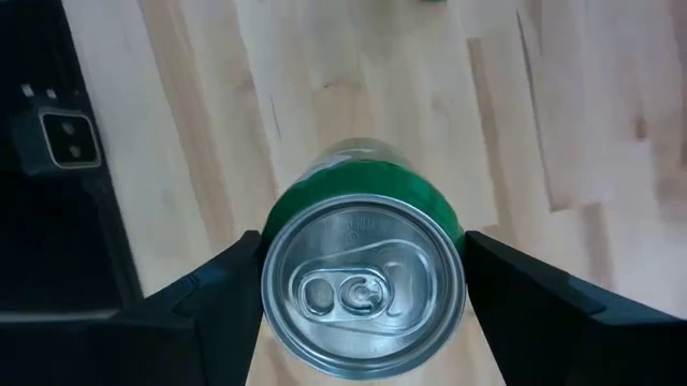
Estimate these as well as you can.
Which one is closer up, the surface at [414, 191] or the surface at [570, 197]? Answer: surface at [414, 191]
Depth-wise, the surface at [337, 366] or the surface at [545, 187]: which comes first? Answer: surface at [337, 366]
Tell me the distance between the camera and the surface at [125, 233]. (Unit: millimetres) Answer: 307
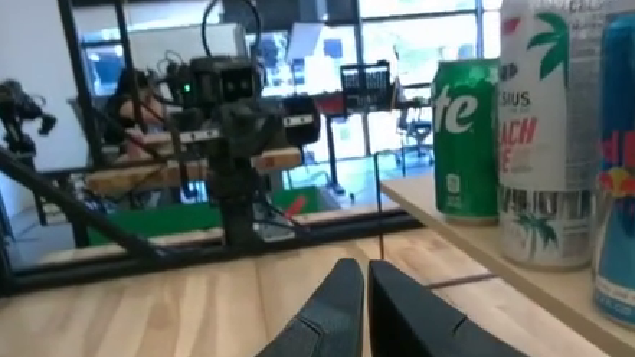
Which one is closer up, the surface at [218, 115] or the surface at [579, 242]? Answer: surface at [579, 242]
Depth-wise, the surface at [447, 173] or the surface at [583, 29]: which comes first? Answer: surface at [583, 29]
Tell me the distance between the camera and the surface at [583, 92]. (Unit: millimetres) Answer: 239
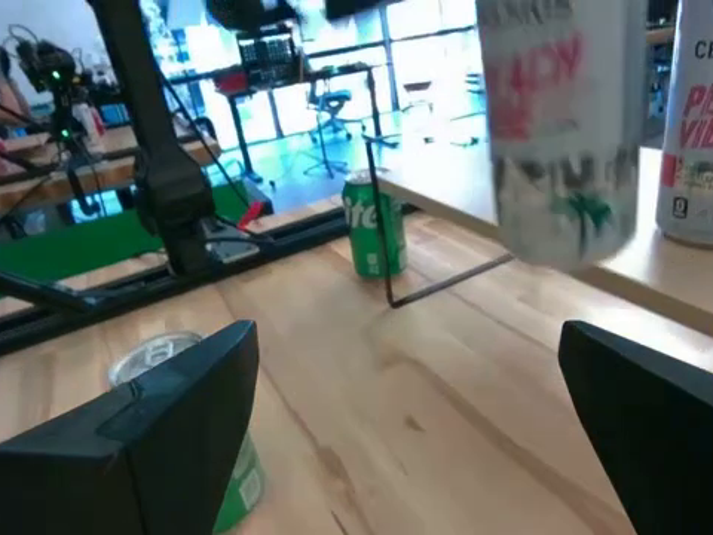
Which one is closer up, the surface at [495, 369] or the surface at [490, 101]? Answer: surface at [490, 101]
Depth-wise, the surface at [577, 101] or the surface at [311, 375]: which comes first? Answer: surface at [577, 101]
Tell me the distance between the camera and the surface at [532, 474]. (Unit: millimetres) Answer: 308
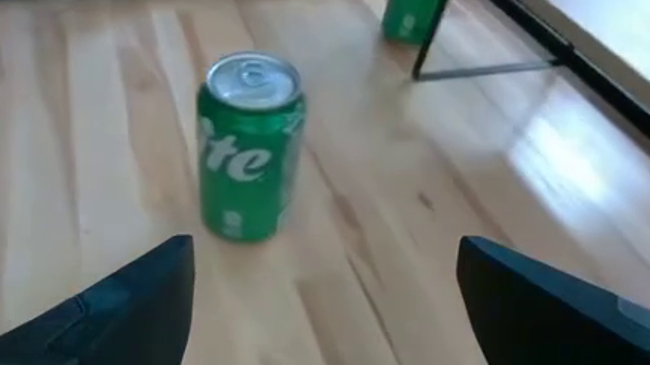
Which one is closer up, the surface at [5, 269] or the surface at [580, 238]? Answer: surface at [5, 269]
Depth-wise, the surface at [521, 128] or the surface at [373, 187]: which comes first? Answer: surface at [373, 187]
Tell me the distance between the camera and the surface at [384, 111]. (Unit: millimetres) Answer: 469
